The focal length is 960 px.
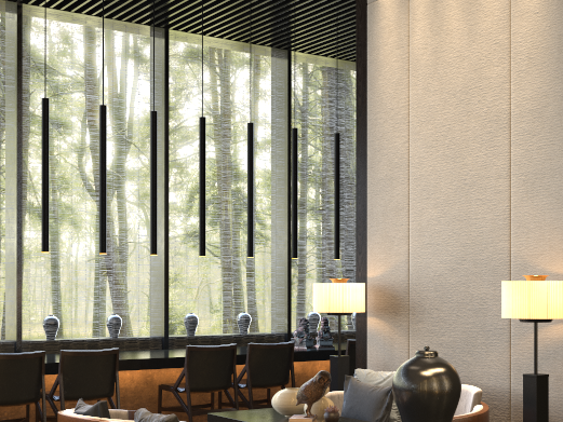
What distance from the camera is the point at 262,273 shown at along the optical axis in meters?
10.5

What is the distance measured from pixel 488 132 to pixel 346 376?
5.99 feet

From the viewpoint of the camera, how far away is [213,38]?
10.3m

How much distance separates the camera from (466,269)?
615cm

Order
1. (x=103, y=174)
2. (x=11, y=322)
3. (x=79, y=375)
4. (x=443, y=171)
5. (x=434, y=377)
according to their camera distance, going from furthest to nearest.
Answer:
(x=11, y=322)
(x=103, y=174)
(x=79, y=375)
(x=443, y=171)
(x=434, y=377)

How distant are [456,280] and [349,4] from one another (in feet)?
12.4

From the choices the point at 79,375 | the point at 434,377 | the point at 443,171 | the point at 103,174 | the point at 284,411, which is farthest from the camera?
the point at 103,174

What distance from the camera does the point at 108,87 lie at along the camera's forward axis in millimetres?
23676

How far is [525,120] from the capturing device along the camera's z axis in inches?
228

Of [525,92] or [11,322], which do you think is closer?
[525,92]

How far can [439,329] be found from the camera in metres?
6.33

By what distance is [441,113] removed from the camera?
6434 mm

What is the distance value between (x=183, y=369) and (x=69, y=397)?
0.96 m

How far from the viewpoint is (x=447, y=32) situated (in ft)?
21.1

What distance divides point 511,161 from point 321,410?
76.9 inches

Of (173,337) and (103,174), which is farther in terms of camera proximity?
(173,337)

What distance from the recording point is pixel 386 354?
6.78 meters

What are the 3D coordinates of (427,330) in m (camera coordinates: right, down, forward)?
(0.99, 0.82, 6.43)

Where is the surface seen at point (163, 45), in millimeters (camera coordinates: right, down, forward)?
(-1192, -1672, 9986)

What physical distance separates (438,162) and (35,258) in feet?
14.4

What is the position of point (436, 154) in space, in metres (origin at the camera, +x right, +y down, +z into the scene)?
(1.04, -0.38, 6.46)

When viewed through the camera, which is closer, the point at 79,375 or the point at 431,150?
the point at 431,150

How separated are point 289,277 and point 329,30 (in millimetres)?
2691
